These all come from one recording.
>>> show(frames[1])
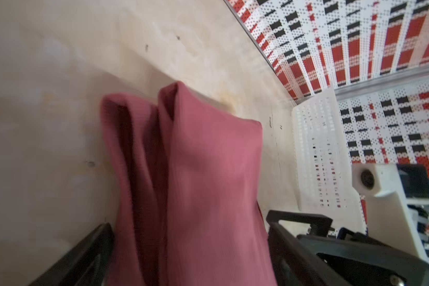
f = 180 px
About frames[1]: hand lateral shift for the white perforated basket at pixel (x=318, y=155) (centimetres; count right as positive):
31.4
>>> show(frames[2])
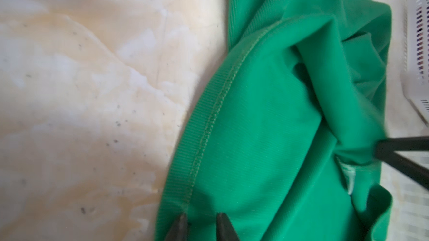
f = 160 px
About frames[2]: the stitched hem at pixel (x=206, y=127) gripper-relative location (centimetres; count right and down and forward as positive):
[0.5, -4.6, 2.5]
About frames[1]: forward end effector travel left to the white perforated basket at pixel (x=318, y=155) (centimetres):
28.6
